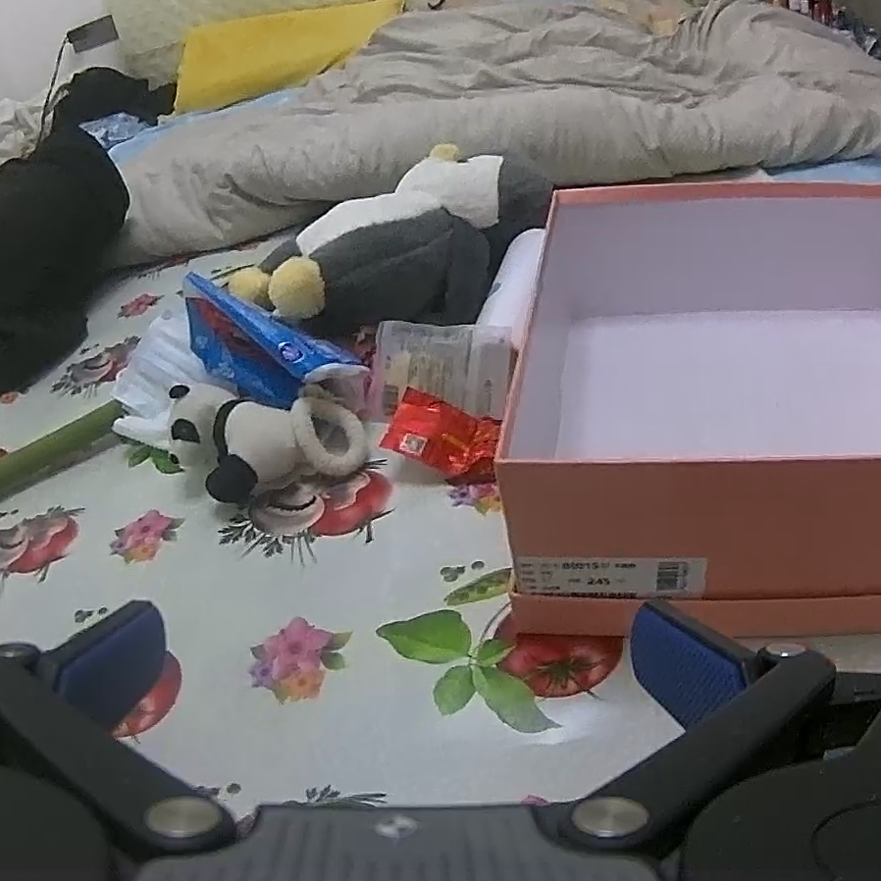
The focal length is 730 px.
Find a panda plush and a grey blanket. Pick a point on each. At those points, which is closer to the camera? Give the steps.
Panda plush: at (259, 448), depth: about 50.7 cm
Grey blanket: at (662, 112), depth: about 78.9 cm
Depths: 50.7 < 78.9
Closer: panda plush
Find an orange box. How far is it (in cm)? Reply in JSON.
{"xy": [782, 413], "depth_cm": 46.8}
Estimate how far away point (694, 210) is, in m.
0.534
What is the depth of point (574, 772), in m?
0.315
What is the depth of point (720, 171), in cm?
79.6
